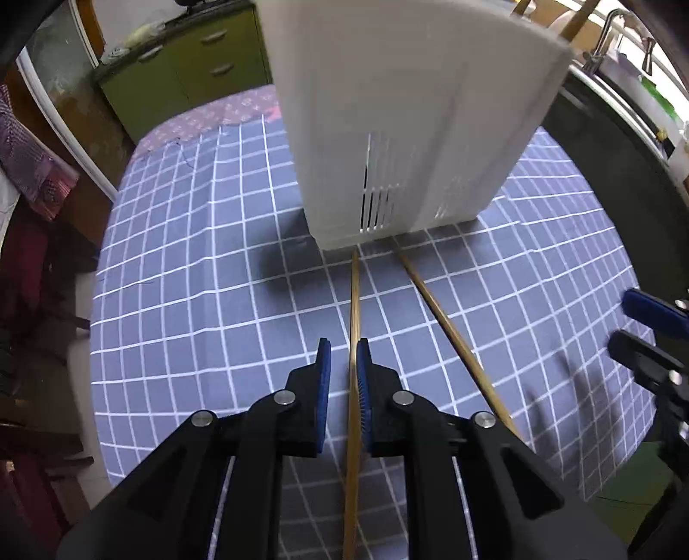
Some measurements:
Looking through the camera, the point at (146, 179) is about 9.0 in away.
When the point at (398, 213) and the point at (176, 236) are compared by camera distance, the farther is the point at (176, 236).
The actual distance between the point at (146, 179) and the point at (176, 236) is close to 4.7 in.
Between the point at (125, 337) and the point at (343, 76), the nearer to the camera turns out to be the point at (343, 76).
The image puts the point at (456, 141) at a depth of 4.1 in.
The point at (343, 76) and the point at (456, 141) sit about 2.6 in from each other.
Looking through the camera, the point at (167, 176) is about 8.9 in away.
